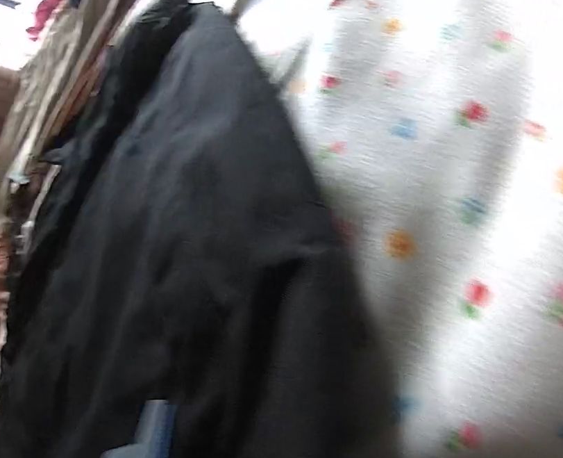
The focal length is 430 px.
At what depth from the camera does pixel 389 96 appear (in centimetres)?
11.4

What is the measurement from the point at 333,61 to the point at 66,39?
1.529m

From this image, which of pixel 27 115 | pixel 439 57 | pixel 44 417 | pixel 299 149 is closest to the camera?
pixel 439 57

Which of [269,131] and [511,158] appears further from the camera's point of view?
[269,131]

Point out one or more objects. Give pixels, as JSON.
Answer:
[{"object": "jacket", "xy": [189, 209]}]

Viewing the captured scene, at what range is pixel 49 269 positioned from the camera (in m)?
0.427

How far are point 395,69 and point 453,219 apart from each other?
51 millimetres

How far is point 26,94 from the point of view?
4.423ft

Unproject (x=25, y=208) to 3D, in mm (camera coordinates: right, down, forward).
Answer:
(-680, -78, 1004)

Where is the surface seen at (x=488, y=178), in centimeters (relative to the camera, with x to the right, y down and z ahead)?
(4.5, -1.2, 8.4)

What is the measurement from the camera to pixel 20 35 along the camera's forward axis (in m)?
1.602

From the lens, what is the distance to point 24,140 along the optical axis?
4.156 ft

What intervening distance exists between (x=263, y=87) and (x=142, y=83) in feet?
0.689

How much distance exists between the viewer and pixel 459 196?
0.291 feet

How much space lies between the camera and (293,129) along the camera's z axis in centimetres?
14.4

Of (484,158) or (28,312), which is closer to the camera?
(484,158)

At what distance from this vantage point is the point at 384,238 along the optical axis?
10.1 cm

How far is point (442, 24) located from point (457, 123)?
3.6 centimetres
